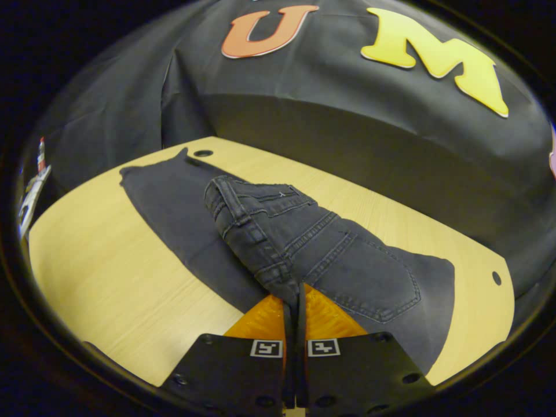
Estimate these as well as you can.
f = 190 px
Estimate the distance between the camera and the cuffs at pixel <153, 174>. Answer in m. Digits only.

0.363

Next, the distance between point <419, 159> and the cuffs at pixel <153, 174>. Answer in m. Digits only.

0.616

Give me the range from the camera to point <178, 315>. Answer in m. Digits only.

0.139

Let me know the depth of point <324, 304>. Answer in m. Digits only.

0.108

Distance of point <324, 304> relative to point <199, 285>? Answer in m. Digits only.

0.140

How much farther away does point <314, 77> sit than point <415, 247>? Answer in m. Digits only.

0.070

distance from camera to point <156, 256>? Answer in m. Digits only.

0.197

